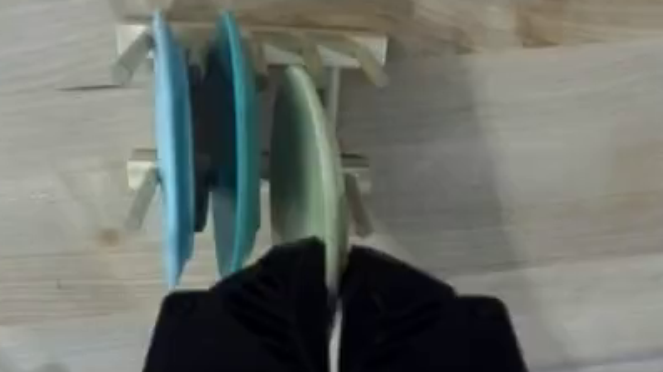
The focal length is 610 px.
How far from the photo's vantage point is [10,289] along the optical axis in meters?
0.345

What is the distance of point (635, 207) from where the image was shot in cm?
36.7

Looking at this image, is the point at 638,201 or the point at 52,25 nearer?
the point at 52,25

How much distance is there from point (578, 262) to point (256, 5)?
24.7 centimetres

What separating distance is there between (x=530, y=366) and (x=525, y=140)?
0.166m

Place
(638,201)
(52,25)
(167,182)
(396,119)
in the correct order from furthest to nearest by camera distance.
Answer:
1. (638,201)
2. (396,119)
3. (52,25)
4. (167,182)

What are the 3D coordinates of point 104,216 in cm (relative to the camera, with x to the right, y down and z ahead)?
(-12.4, 1.7, 33.3)

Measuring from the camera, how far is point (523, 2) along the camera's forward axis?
30.9cm

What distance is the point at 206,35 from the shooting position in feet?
0.979

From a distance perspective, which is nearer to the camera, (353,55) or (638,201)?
(353,55)

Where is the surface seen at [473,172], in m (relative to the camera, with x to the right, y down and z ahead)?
(0.080, -0.007, 0.346)

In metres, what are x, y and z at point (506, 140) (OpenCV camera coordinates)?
(0.097, -0.025, 0.340)

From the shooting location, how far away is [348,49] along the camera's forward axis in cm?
29.6

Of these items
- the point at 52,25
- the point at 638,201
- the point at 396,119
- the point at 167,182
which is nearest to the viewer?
the point at 167,182

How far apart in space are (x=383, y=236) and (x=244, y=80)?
0.166 meters

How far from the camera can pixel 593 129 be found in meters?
0.342

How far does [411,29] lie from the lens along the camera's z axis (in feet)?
1.014

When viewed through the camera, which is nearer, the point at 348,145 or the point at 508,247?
the point at 348,145

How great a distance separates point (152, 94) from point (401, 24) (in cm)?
12.9

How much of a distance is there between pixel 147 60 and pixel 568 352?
12.75 inches

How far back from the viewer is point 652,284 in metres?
0.393

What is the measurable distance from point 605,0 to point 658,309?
21.2 cm

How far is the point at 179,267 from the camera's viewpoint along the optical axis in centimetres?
22.3
